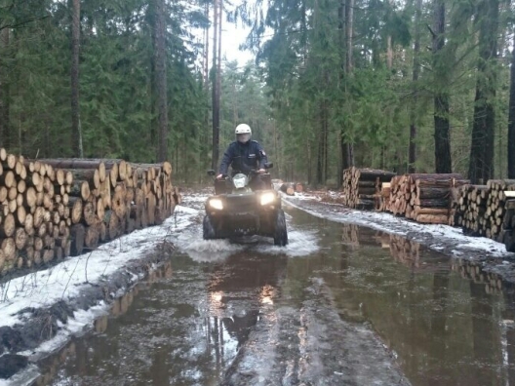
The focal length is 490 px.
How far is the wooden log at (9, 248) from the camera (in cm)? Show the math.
Endpoints: (8, 237), (8, 260)
True span: about 31.3 cm
Span in the image = 260 - 237 = 23 px
Depth = focal length * true span / span in the image = 490 * 31.3 / 23 = 666.8 cm
